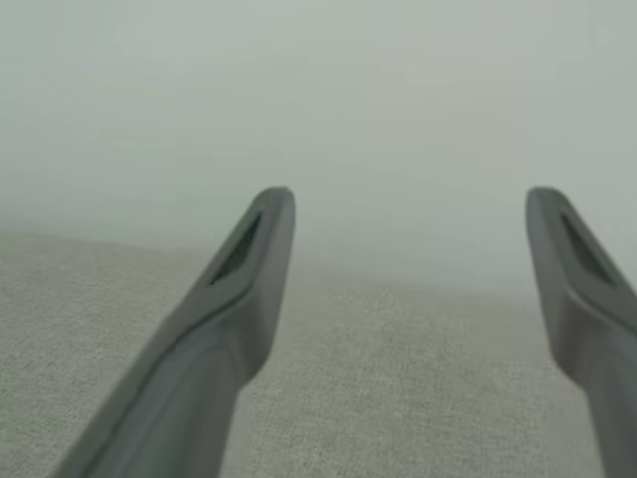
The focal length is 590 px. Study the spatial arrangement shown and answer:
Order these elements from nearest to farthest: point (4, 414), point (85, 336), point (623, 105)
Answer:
1. point (4, 414)
2. point (85, 336)
3. point (623, 105)

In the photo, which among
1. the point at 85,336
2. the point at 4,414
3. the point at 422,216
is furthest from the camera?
the point at 422,216

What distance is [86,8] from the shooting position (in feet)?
2.11

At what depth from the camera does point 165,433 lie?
0.220 feet

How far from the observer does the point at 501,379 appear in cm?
35.0

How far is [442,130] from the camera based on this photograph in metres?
0.57

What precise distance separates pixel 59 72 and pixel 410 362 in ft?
1.80

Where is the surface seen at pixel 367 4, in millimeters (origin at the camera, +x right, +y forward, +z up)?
(45, 538, 224)

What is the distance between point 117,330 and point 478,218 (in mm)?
357

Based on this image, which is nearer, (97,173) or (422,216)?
(422,216)

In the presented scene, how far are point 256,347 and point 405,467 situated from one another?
9.27 inches

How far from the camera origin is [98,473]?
63 millimetres

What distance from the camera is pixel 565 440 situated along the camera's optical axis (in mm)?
306

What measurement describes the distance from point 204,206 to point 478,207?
31.6cm

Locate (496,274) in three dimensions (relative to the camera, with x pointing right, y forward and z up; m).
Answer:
(0.189, 0.616, -0.037)

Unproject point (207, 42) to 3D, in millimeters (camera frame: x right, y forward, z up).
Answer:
(-116, 612, 206)

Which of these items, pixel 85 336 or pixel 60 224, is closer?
pixel 85 336

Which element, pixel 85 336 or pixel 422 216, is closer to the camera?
pixel 85 336

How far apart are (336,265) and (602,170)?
1.001 feet

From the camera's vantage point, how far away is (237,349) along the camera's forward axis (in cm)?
8.2

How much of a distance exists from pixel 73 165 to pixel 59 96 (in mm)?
85

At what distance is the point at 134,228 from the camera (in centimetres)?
75.4

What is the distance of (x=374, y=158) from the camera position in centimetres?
60.5
